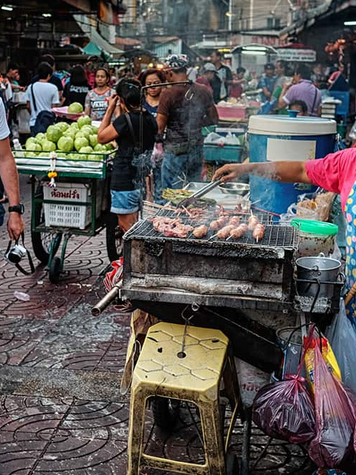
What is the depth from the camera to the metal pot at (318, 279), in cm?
326.6
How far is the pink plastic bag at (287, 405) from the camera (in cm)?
318.2
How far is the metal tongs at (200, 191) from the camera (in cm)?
408.8
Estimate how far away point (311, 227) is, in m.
3.775
